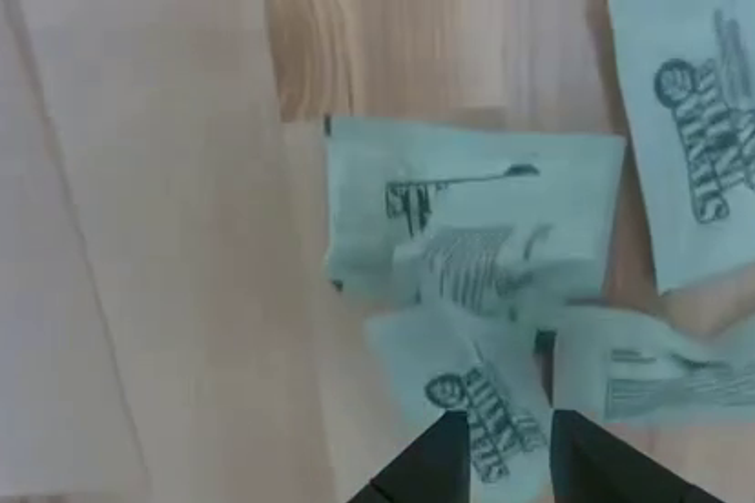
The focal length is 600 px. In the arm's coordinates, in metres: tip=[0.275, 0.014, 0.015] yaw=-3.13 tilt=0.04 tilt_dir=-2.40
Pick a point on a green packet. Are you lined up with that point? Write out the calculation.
Green packet: pixel (701, 48)
Where the gripper would land: (499, 385)
Offset right in the image: about 0.038 m
Offset up in the image: about 0.068 m
Image right, in the arm's axes = (cos(yaw), sin(yaw)) = (cos(-3.13), sin(-3.13)) = (-1.000, -0.012)
Image up, in the arm's axes = (-sin(yaw), cos(yaw)) = (0.012, -1.000)
Move = offset right * image right + offset up * image up = 0.038 * (-1.000, -0.012) + 0.068 * (0.012, -1.000) = (-0.037, -0.068) m
New position = tip + move = (0.275, 0.014) + (-0.037, -0.068) = (0.238, -0.054) m
Distance to move = sqrt((-0.037)^2 + (-0.068)^2) = 0.077 m
Lined up (within 0.02 m)? 0.077 >= 0.02, so no
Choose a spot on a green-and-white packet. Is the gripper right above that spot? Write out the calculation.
Green-and-white packet: pixel (458, 363)
Where the gripper would land: (499, 385)
Offset right in the image: about -0.009 m
Offset up in the image: about 0.005 m
Image right, in the arm's axes = (cos(yaw), sin(yaw)) = (cos(-3.13), sin(-3.13)) = (-1.000, -0.012)
Image up, in the arm's axes = (-sin(yaw), cos(yaw)) = (0.012, -1.000)
Move = offset right * image right + offset up * image up = -0.009 * (-1.000, -0.012) + 0.005 * (0.012, -1.000) = (0.009, -0.005) m
New position = tip + move = (0.275, 0.014) + (0.009, -0.005) = (0.284, 0.009) m
Distance to move = sqrt(0.009^2 + (-0.005)^2) = 0.010 m
Lined up (within 0.02 m)? 0.010 < 0.02, so yes
